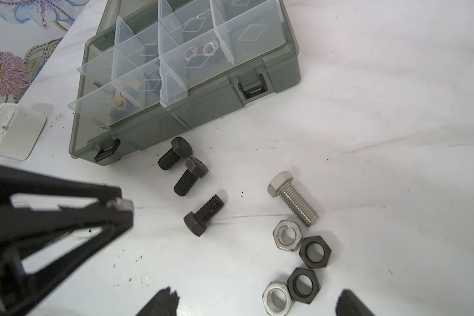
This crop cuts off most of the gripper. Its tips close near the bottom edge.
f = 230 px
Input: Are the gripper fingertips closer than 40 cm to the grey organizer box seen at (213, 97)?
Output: yes
